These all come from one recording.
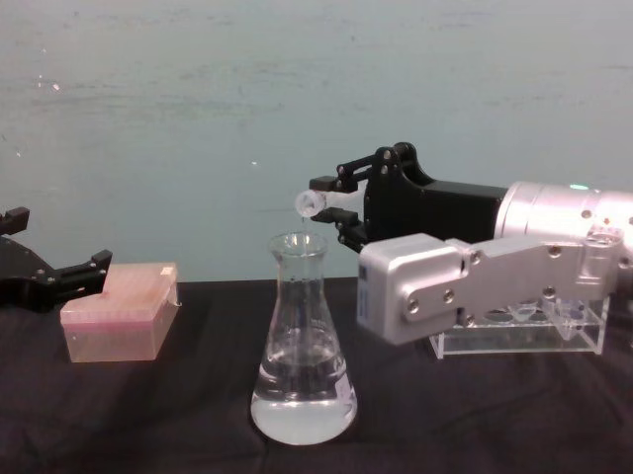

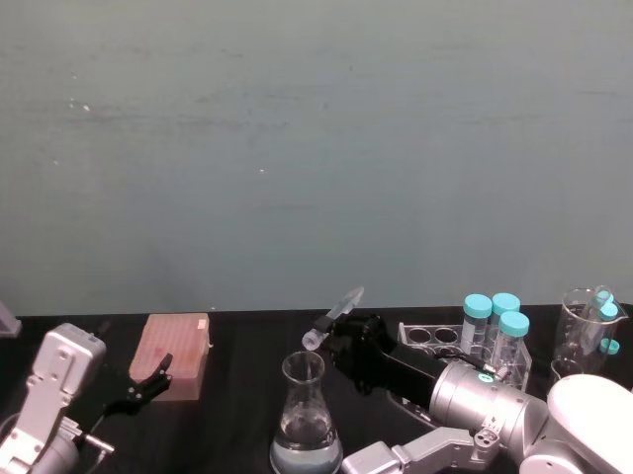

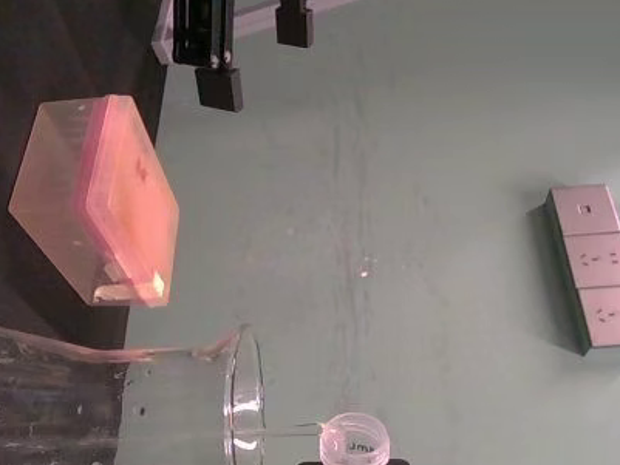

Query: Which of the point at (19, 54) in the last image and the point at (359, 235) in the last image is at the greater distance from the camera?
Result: The point at (359, 235) in the last image
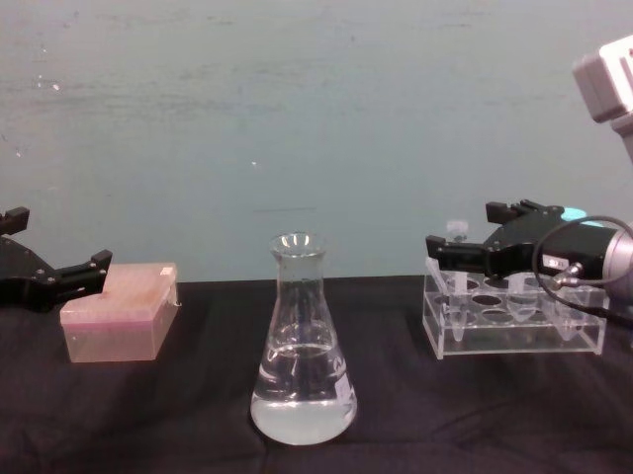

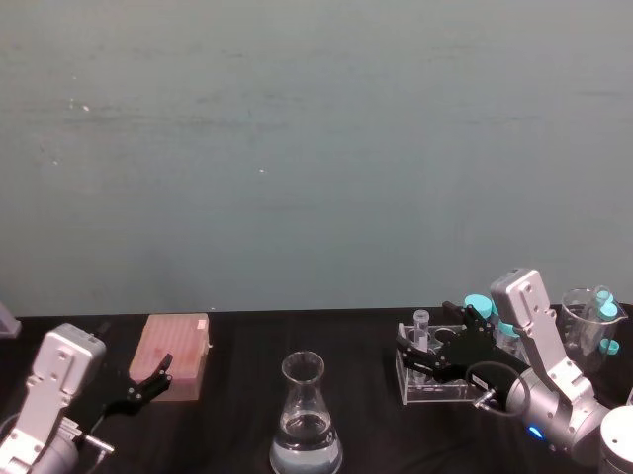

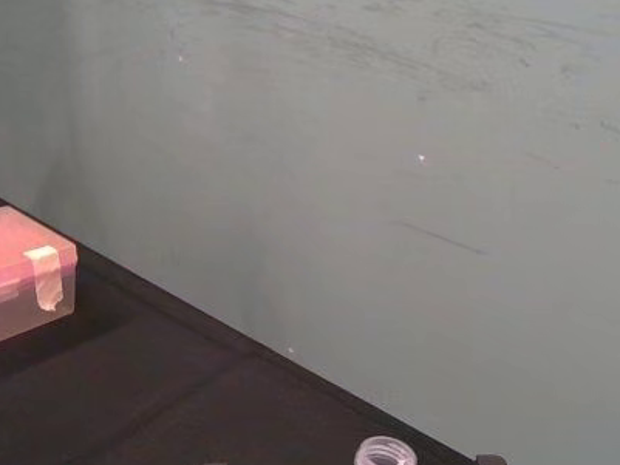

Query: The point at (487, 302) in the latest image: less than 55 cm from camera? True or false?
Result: False
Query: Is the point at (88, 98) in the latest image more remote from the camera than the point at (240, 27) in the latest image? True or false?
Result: True
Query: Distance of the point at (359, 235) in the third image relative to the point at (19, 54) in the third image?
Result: Roughly 63.0 cm
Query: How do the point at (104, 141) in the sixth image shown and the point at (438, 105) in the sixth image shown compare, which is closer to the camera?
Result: The point at (438, 105) in the sixth image shown
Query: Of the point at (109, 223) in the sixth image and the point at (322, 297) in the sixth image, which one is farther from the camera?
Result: The point at (109, 223) in the sixth image
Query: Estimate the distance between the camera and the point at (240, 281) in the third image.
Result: Roughly 89.2 cm
